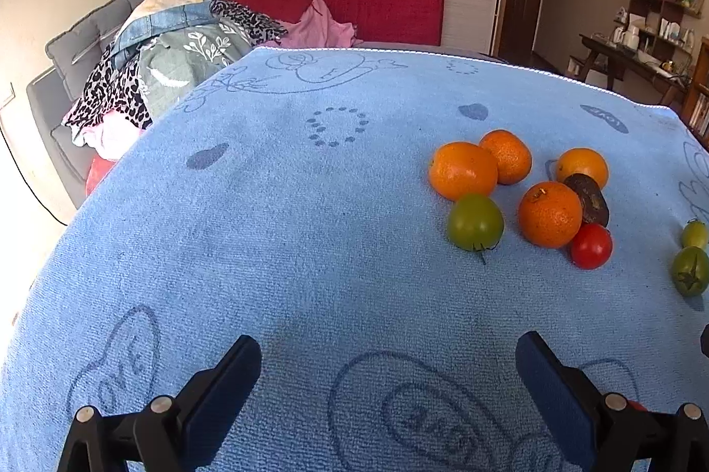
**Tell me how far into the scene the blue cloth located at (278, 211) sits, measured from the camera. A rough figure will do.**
172 millimetres

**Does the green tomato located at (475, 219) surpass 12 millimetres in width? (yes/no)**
yes

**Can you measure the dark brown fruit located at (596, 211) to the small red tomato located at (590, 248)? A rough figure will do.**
36 millimetres

